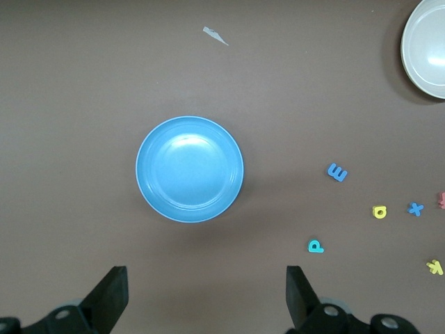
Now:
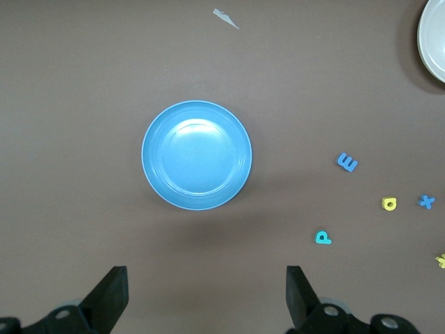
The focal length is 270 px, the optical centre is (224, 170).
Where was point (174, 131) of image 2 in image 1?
[167, 146]
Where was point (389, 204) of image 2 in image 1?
[379, 213]
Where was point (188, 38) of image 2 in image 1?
[179, 55]
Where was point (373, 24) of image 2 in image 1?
[358, 39]
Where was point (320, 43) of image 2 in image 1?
[307, 58]
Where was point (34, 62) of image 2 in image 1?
[29, 81]
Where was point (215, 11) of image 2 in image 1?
[205, 29]
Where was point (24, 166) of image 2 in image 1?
[21, 183]
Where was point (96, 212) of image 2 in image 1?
[93, 226]
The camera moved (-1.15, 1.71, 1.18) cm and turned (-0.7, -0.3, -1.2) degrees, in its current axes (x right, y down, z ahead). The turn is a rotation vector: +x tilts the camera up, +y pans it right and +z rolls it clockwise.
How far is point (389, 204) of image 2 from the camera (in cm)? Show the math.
Same point in image 1: (379, 213)
Lens distortion: small
With the camera's turn undone = (379, 213) rotated by (0.7, 0.3, 1.2) degrees = (380, 213)
Disparity in x = 380 − 389 = -9 px, too small to triangulate
Depth ≈ 52.9 cm
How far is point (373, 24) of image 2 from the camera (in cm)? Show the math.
Same point in image 1: (358, 39)
Lens distortion: small
With the camera's turn undone = (358, 39) rotated by (0.7, 0.3, 1.2) degrees = (363, 37)
Disparity in y = 37 − 24 = 13 px
Pixels from centre = 37 − 170 = -133 px
Depth = (focal length × move down − pixels from centre × move ahead) / disparity = (270 × 1.71 − (-133) × 1.18) / 13 = (461.7 − (-156.94)) / 13 = 618.64 / 13 = 47.6 cm
